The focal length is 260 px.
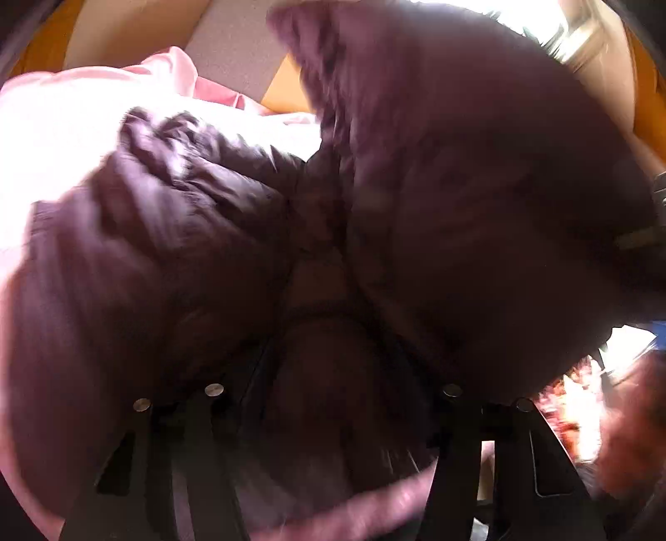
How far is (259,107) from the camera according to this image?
0.748 metres

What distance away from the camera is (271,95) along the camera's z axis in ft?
2.472

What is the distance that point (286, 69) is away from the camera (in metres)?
0.699

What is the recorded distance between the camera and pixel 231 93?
0.667 m

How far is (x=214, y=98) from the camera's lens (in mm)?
646

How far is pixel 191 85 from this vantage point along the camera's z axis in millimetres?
563

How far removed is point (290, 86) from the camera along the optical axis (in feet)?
2.482

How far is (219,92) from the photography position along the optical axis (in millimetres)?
649
